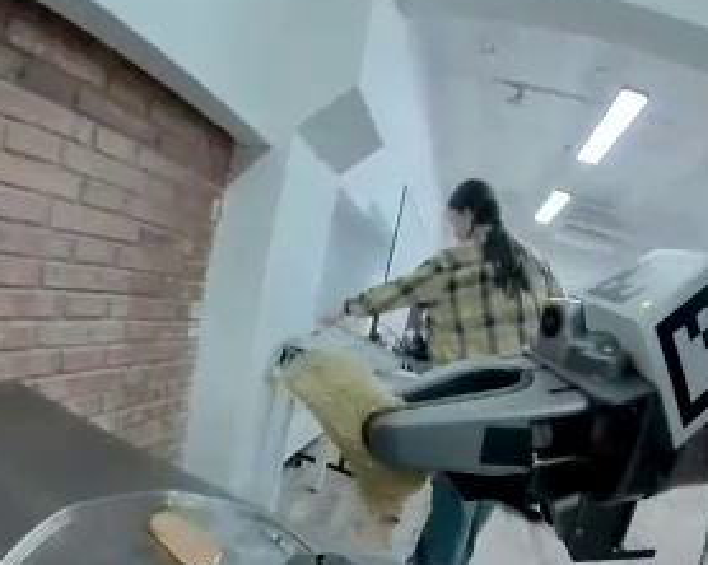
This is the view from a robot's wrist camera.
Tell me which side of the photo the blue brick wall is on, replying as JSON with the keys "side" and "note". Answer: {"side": "left", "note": "The brick wall is reddish-brown, not blue."}
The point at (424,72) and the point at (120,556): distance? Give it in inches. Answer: approximately 143.3 inches
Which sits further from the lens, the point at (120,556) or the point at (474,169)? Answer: the point at (474,169)
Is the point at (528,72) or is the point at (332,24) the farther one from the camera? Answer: the point at (528,72)
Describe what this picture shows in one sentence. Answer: A grey robotic gripper holds a fuzzy yellowish cloth in a white room with a brick wall section, while a person with long dark hair stands in the background with an arm stretched out.
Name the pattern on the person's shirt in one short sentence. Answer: The shirt has a plaid pattern of dark lines on a yellowish background.
